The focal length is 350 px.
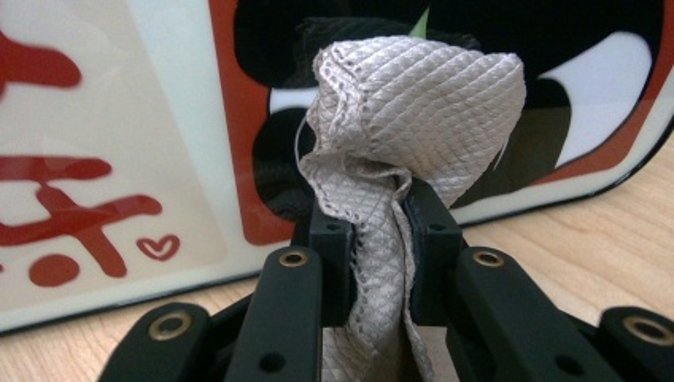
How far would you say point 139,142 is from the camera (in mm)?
88

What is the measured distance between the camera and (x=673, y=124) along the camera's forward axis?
0.421ft

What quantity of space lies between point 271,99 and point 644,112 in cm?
13.0

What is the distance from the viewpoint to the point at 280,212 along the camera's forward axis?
0.320 feet

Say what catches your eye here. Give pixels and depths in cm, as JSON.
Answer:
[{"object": "beige quilted cloth", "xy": [401, 134], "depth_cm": 8.3}]

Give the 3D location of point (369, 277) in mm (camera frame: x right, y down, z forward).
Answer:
(8, 21, 81)

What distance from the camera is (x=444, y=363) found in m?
0.09

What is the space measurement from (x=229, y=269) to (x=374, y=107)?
0.08 metres

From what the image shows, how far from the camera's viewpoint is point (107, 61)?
0.249ft

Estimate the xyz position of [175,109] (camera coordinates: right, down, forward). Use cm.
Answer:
(-4.0, -2.0, 8.5)

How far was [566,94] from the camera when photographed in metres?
0.11

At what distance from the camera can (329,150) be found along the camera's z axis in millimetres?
83

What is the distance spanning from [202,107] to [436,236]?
0.06m

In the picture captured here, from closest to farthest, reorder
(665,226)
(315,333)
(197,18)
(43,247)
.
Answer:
1. (315,333)
2. (197,18)
3. (43,247)
4. (665,226)

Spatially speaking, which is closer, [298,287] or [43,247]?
[298,287]

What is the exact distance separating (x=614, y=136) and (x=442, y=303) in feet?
0.33

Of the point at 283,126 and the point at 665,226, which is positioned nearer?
the point at 283,126

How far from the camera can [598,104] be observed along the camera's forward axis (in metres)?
0.12
